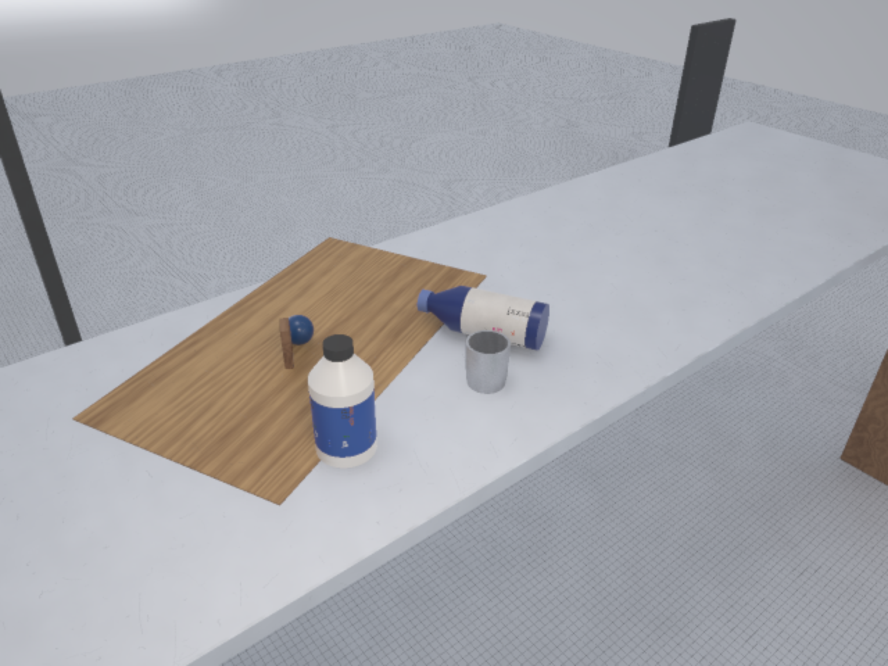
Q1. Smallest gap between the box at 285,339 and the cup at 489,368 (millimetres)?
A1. 213

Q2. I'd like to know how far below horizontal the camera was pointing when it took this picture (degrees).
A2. 34

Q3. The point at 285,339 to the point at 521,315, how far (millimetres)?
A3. 293

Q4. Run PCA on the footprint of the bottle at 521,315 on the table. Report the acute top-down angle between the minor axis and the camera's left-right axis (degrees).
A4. 68

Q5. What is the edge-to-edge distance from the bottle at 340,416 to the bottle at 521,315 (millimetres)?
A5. 204

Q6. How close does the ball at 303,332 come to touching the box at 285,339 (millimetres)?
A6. 9

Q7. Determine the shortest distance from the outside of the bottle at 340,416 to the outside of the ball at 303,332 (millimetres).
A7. 162

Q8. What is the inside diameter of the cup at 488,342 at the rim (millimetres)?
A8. 47

